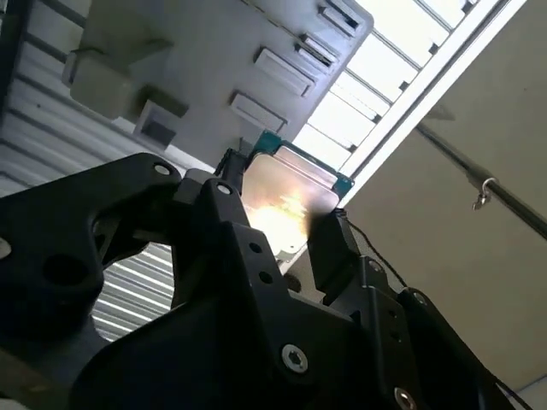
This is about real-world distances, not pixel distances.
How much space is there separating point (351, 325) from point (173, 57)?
303 millimetres

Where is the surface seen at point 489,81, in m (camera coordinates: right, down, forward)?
(0.740, -0.421, 1.144)

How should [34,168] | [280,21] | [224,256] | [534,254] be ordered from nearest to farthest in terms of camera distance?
[224,256], [280,21], [34,168], [534,254]

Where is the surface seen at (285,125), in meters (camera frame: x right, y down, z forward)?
(0.013, -0.080, 0.342)

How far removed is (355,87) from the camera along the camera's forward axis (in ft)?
1.105

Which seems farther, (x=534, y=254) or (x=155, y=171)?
(x=534, y=254)

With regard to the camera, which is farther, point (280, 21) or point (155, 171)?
point (280, 21)

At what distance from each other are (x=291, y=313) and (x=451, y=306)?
1891 mm

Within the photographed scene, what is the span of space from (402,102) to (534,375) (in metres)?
2.547

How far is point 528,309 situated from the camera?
169.6 cm

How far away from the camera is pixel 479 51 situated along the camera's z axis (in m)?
0.319

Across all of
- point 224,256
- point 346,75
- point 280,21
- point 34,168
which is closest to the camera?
point 224,256

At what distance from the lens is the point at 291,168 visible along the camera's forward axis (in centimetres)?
13.4

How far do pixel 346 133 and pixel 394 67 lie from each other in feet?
0.257

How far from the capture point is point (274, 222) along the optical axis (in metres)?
0.148

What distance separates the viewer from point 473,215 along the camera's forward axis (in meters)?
1.387

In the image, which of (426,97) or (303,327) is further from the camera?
(426,97)

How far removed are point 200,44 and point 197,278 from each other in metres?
0.280

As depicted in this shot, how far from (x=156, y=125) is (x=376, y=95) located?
0.224 metres

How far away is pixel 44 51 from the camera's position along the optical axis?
313 millimetres

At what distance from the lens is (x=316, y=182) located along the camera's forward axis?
0.138 meters

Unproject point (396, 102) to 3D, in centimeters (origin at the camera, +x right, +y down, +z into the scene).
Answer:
(12.6, -10.4, 34.5)

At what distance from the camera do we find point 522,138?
1253 mm
